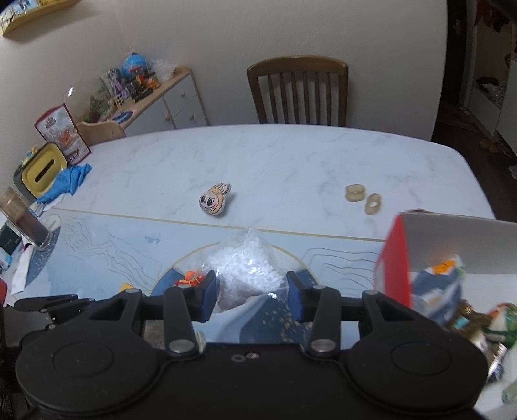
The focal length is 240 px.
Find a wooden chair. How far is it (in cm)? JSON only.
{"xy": [298, 90], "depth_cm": 102.8}
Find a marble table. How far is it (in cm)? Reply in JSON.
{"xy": [259, 155], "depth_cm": 47.5}
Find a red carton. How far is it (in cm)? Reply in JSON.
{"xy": [62, 132], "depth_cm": 59.2}
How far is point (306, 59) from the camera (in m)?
0.866
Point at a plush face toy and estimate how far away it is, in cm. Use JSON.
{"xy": [215, 202], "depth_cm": 37.5}
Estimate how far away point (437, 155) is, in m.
0.389
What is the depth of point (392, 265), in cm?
20.2
